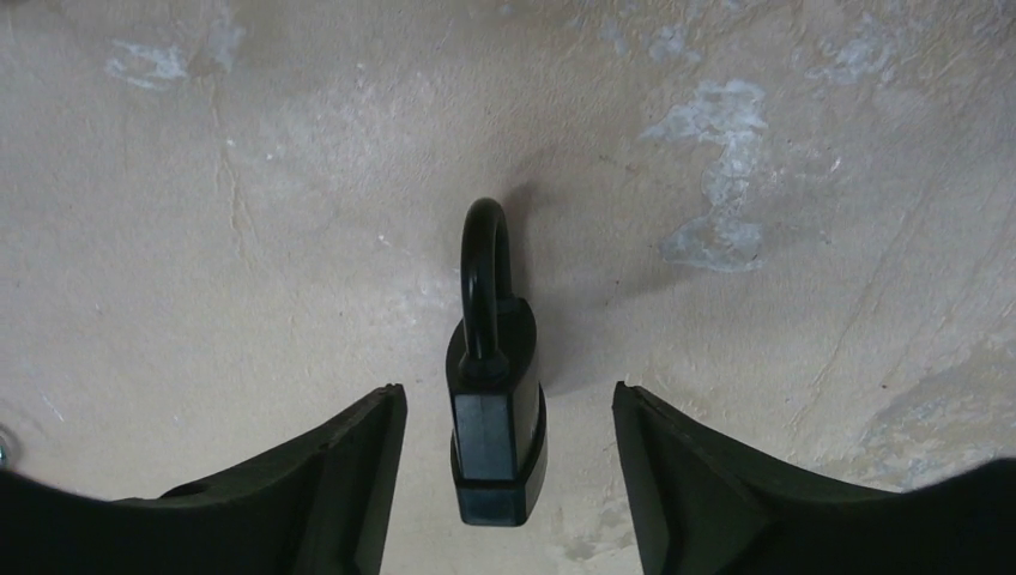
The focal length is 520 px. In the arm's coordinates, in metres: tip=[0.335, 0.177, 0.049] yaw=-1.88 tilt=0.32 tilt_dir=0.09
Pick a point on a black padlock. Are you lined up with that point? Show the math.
Black padlock: pixel (499, 406)
Spot straight below the gripper: (510, 386)
Offset right in the picture: about -0.001 m
Offset up in the picture: about 0.007 m (measured in the arm's xy plane; from this camera angle, the point appears below the landing spot)
Picture right, in the arm's axes = (cos(yaw), sin(yaw)) = (cos(-1.88), sin(-1.88)) = (-0.304, -0.953)
Picture up, in the arm's axes = (-sin(yaw), cos(yaw)) = (0.953, -0.304)
Move = offset right * picture right + offset up * picture up = -0.001 * (-0.304, -0.953) + 0.007 * (0.953, -0.304) = (0.007, -0.001) m
Goal = tip + move = (0.335, 0.177) + (0.007, -0.001) = (0.342, 0.176) m
Length of the move = sqrt(0.007^2 + (-0.001)^2) = 0.007 m
Lined up (within 0.02 m)? 0.007 < 0.02, so yes
